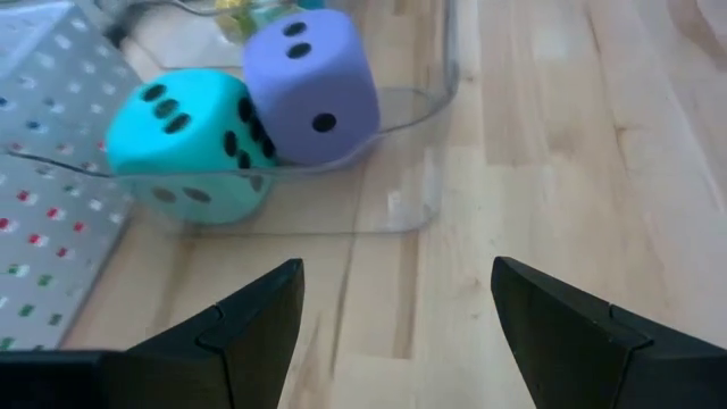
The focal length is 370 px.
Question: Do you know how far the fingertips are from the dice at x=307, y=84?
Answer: 6.2 inches.

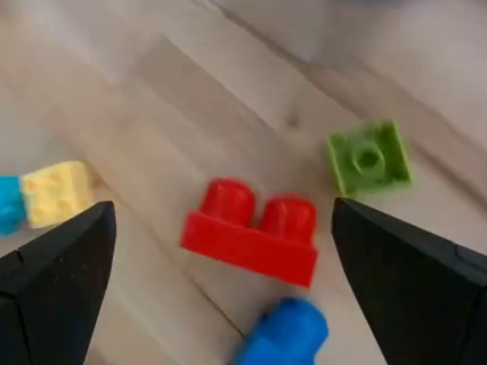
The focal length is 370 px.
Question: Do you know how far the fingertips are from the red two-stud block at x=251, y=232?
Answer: 2.6 inches.

